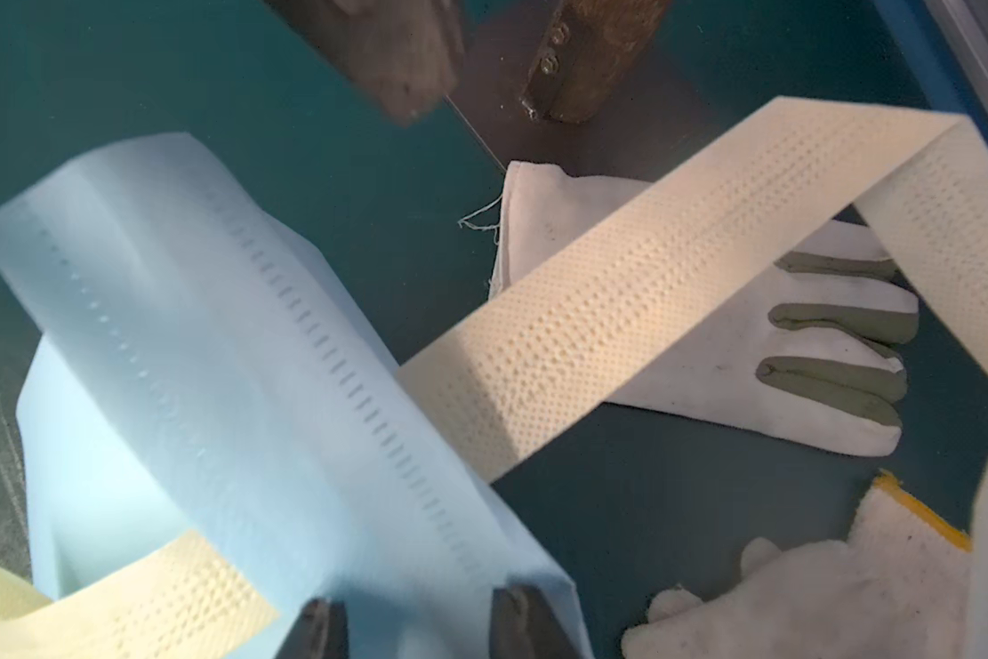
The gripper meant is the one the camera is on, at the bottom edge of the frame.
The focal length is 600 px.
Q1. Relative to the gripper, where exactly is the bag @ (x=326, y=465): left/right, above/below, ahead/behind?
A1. Along the gripper's own axes, the bag @ (x=326, y=465) is offset from the fingertips by 13 millimeters to the left, 26 millimeters up and 8 millimeters forward.

